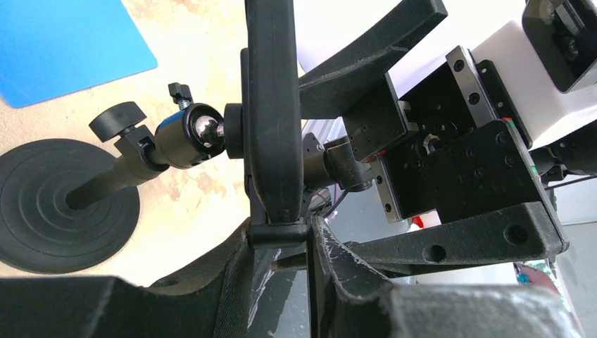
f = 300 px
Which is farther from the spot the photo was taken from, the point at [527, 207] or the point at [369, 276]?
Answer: I'd go with the point at [527, 207].
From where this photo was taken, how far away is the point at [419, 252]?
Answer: Maybe 5.5 inches.
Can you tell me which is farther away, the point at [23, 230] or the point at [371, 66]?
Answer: That would be the point at [23, 230].
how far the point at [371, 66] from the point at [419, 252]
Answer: Somewhere around 4.0 inches.
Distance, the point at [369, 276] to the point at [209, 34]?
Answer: Looks like 18.6 inches.
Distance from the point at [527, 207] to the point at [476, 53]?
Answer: The distance is about 3.2 inches.
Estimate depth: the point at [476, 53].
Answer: It's 5.9 inches away.
